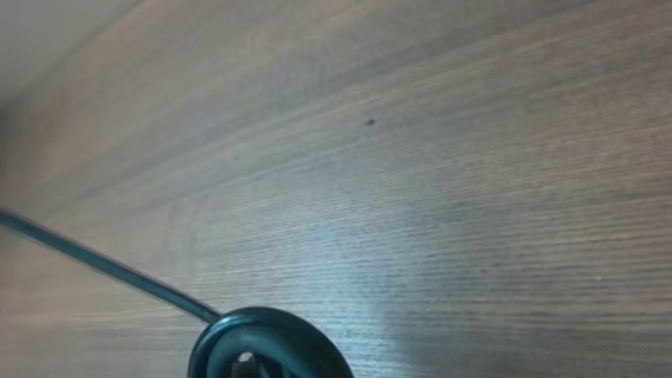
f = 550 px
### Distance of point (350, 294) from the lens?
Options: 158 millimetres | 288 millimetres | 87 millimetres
288 millimetres

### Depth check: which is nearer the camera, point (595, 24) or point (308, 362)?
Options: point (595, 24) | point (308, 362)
point (308, 362)

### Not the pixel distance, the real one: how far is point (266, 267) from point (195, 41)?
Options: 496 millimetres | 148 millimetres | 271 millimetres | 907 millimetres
271 millimetres

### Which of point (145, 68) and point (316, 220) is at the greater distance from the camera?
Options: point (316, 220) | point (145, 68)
point (145, 68)

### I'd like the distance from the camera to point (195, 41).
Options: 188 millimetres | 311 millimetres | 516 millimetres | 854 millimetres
516 millimetres

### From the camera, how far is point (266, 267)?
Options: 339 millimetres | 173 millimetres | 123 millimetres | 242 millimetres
339 millimetres

